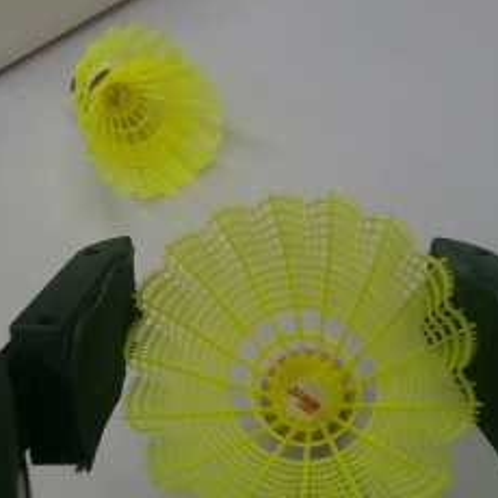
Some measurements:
Operator: Would the shuttlecock at (146, 94) go between two walls 90 millimeters apart? Write 1 for yes and 0 for no.
Robot: 1
